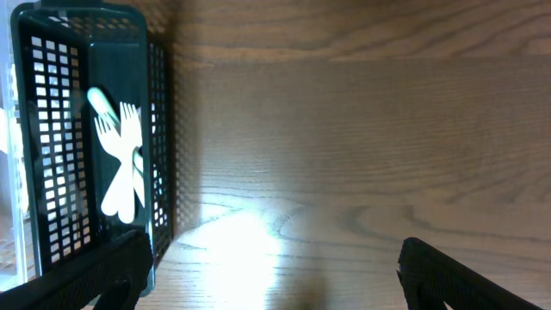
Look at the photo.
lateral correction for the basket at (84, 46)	left
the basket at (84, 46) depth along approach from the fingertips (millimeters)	283
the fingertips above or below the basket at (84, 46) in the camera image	below
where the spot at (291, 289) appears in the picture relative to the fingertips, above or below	below
